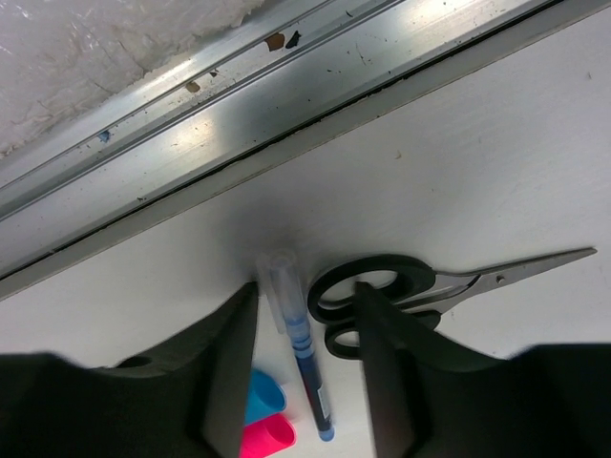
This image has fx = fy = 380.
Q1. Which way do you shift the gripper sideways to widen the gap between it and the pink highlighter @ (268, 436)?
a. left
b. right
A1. b.

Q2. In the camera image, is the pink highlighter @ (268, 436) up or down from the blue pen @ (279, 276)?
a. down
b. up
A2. a.

